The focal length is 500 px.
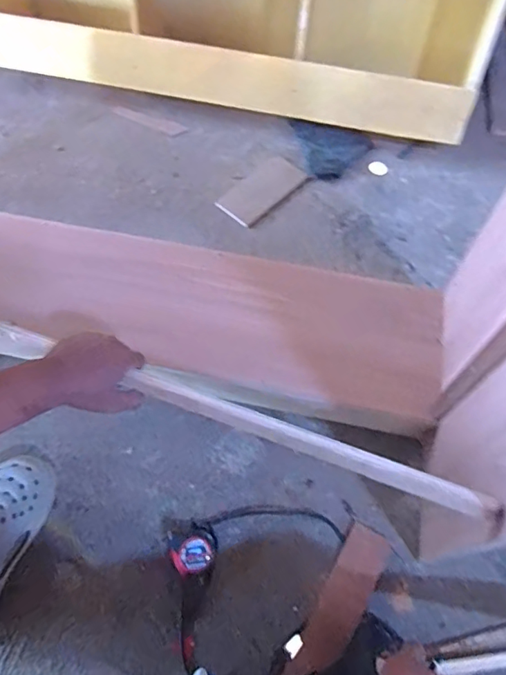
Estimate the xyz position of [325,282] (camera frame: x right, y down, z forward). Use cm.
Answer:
(13.7, -10.4, 94.2)

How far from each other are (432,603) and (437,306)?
484 mm

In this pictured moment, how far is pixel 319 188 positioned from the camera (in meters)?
1.160

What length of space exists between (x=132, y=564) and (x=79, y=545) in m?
0.092

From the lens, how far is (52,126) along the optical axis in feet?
4.125

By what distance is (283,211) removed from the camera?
1.138 meters

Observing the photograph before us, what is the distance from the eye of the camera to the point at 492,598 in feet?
2.477

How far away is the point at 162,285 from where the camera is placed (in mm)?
938

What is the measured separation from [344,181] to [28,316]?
0.751 m

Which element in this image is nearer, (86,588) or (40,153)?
(86,588)

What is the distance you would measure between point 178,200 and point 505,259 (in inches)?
29.03

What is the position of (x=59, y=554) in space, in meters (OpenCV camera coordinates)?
(-0.308, 0.345, 0.792)

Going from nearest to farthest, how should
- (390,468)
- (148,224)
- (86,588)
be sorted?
(390,468), (86,588), (148,224)

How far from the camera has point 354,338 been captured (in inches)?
34.98

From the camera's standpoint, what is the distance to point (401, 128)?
1.170 m

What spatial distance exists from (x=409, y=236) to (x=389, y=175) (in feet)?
0.598

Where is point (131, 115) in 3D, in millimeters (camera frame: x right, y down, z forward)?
(-311, -570, 1277)

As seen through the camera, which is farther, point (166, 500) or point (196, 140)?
point (196, 140)

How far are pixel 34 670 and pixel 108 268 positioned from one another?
0.656 m

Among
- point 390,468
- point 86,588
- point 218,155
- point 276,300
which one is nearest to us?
point 390,468

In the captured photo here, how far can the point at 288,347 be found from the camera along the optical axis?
0.887 metres

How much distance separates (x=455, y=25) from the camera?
3.555ft

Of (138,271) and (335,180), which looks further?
(335,180)
